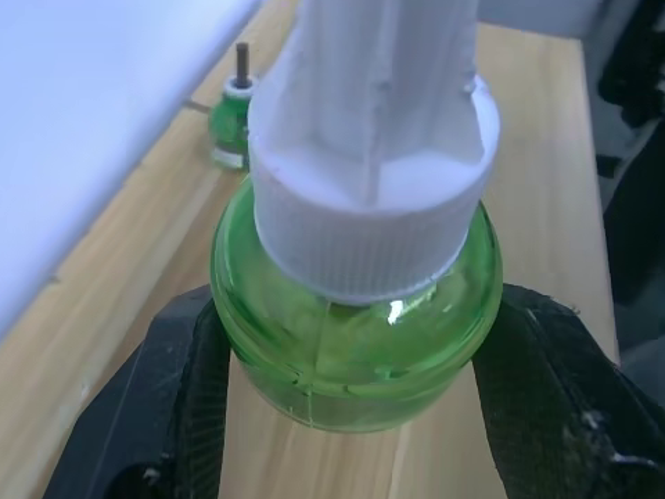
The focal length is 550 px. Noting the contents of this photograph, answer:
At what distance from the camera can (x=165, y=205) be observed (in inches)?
12.85

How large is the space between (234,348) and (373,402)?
22 millimetres

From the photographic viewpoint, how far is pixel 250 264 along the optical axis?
7.3 centimetres

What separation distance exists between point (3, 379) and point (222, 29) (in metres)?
0.32

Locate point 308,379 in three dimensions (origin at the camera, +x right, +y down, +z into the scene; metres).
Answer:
(-0.003, 0.017, 0.072)

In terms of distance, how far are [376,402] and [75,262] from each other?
10.55 inches

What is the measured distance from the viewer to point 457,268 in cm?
7.4

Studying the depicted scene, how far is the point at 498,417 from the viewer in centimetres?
8.1

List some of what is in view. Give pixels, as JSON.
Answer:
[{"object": "dark wick", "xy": [243, 64]}]

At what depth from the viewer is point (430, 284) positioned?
69 millimetres

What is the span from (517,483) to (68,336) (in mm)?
245

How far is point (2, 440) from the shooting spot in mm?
227

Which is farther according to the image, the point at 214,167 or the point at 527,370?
the point at 214,167

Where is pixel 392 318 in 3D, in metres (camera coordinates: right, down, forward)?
(0.007, 0.009, 0.069)

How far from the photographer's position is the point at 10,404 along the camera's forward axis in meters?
0.24

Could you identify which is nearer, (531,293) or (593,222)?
(531,293)

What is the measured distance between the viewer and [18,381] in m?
0.25
